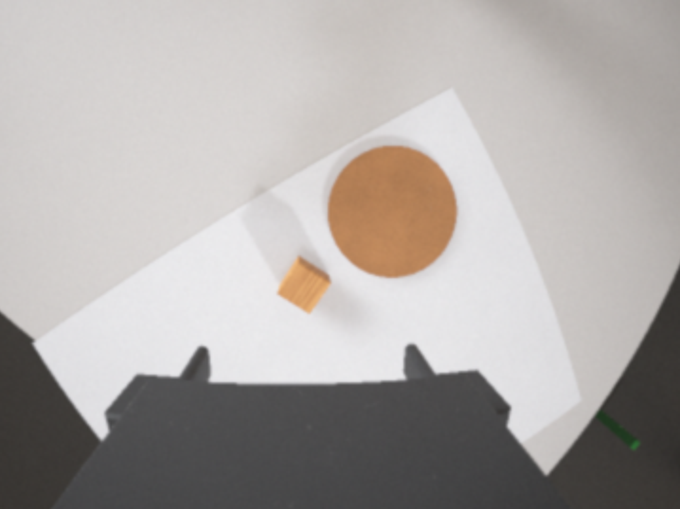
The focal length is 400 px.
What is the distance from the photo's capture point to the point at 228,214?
29.7 centimetres

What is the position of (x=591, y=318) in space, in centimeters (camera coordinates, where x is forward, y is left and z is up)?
(34.2, -25.0, -6.5)

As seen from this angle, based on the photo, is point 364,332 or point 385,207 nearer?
point 385,207

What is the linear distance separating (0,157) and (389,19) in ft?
1.210

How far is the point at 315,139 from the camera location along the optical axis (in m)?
0.293

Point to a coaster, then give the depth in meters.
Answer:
(393, 210), 0.303 meters

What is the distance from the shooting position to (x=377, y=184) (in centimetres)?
29.8

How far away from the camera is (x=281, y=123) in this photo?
0.948 ft

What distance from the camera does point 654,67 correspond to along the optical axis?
30.4 centimetres

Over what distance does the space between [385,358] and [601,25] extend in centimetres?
38.4

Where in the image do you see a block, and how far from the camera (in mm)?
[304, 284], 282 mm

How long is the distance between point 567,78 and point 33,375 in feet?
5.225

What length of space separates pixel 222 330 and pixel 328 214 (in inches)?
4.99

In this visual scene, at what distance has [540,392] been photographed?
350 millimetres

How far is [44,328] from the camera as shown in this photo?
0.300 metres

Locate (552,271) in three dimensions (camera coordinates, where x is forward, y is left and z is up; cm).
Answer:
(32.8, -19.2, -1.7)

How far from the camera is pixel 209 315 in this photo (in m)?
0.309
